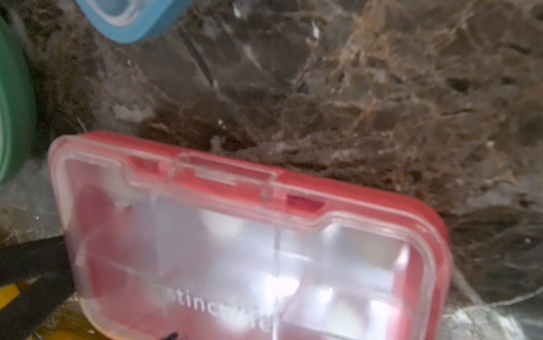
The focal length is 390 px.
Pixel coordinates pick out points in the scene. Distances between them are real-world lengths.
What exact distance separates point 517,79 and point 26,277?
152 mm

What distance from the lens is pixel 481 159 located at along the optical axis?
85mm

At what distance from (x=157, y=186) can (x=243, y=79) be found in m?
0.04

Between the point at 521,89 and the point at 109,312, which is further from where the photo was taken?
the point at 109,312

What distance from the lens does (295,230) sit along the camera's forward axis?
93 mm

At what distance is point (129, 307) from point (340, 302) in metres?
0.07

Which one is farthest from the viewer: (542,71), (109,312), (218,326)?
(109,312)

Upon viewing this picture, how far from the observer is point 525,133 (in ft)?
0.26

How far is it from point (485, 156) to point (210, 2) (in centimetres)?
7.9

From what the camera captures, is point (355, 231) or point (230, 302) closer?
point (355, 231)

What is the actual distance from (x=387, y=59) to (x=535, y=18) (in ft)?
0.10

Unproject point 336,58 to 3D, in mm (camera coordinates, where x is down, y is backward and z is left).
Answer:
(-26, -94, -17)

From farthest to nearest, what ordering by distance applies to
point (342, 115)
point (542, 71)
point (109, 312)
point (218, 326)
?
1. point (109, 312)
2. point (218, 326)
3. point (342, 115)
4. point (542, 71)

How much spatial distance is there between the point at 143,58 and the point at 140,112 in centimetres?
1.6

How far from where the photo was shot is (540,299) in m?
0.09

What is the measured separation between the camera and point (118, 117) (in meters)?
0.14

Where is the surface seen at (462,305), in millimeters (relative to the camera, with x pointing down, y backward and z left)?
(35, -100, -53)

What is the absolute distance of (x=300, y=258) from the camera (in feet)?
0.32

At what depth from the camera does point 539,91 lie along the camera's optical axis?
2.93 inches

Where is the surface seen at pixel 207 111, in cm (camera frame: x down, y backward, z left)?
(-1.6, -11.9, 1.7)

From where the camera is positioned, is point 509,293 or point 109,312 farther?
point 109,312

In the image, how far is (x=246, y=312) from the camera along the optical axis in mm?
112

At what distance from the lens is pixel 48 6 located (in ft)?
0.44
